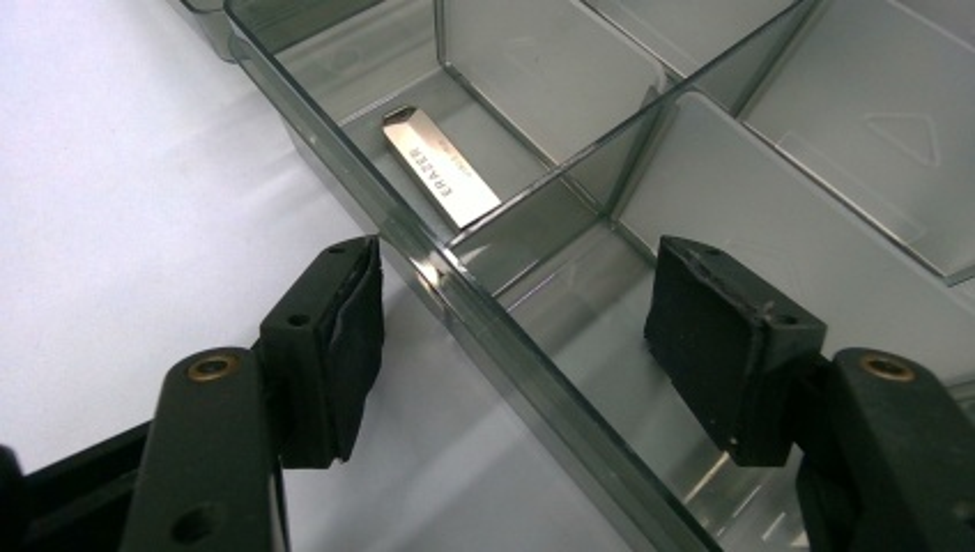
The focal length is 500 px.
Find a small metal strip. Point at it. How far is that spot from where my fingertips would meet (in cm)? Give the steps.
Where the fingertips would meet: pixel (532, 304), depth ≈ 11.2 cm
Small metal strip: pixel (465, 198), depth ≈ 11.4 cm
Ahead = object depth - fingertip depth = 11.4 - 11.2 = 0.2 cm
Right of the fingertips ≈ -1.5 cm
Down from the fingertips ≈ -2.4 cm
Total distance = √(ahead² + right² + down²) = √(0.2² + (-1.5)² + (-2.4)²) = 2.8 cm
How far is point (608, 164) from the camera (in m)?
0.088
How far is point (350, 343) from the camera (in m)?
0.072
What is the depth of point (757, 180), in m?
0.079
